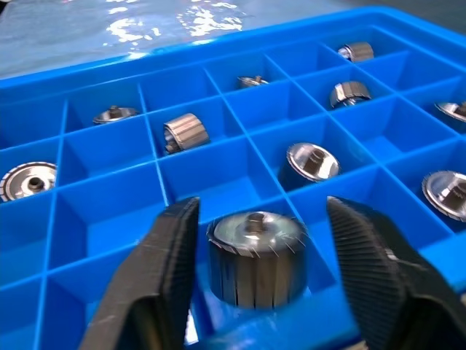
the metal roller seen at x=256, y=247_width:
3 cm.
